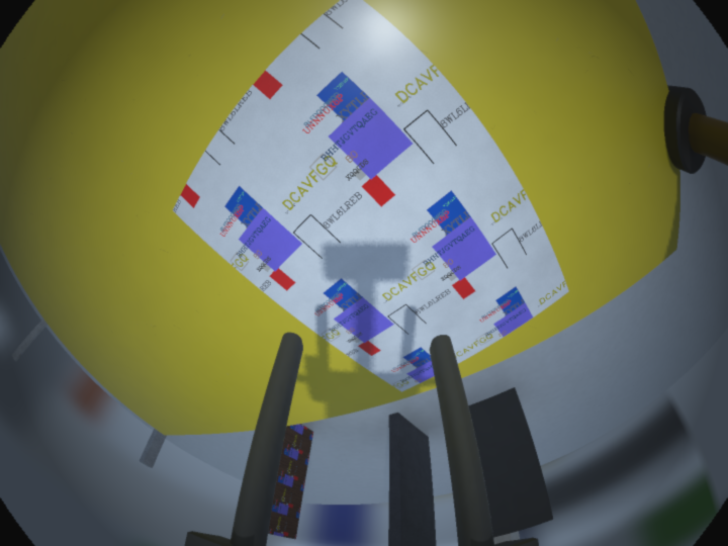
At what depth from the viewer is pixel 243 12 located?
0.101 metres

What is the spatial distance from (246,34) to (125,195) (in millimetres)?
177

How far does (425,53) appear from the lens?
0.118 m

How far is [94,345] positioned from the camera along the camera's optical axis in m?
0.321

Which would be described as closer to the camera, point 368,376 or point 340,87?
point 340,87

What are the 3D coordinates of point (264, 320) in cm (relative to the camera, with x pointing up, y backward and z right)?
(-4.4, -23.4, -9.3)

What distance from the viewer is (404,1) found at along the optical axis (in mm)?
99

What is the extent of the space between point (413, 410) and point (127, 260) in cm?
162.4

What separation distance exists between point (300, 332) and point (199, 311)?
111mm

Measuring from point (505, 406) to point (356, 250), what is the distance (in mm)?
1599

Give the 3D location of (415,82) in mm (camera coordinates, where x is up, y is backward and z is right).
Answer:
(115, -129, 31)

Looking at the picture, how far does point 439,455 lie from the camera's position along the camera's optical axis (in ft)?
6.383

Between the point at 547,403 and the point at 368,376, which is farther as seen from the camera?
the point at 547,403

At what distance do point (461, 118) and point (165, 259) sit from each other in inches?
10.70

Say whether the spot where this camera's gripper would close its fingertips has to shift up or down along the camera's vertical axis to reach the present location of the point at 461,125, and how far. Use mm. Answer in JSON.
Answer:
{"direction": "up", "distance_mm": 125}

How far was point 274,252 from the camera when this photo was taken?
196 millimetres

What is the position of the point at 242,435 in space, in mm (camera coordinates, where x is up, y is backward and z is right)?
(-1488, -1945, -1117)

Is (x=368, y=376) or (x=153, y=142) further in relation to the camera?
(x=368, y=376)

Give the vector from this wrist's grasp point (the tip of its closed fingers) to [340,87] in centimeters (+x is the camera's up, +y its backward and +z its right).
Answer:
(14.5, -1.5, -1.6)

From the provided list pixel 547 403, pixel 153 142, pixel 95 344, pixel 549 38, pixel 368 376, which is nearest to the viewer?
pixel 549 38

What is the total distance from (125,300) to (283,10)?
34.9 cm

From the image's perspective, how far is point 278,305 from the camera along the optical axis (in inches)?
8.81

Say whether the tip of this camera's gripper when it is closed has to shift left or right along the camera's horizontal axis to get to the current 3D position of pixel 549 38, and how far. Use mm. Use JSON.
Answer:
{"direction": "right", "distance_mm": 125}

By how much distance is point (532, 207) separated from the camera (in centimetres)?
16.5

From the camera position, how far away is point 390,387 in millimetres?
280

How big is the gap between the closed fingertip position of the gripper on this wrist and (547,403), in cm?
217.1

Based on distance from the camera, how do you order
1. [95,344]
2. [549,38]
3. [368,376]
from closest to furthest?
[549,38]
[368,376]
[95,344]
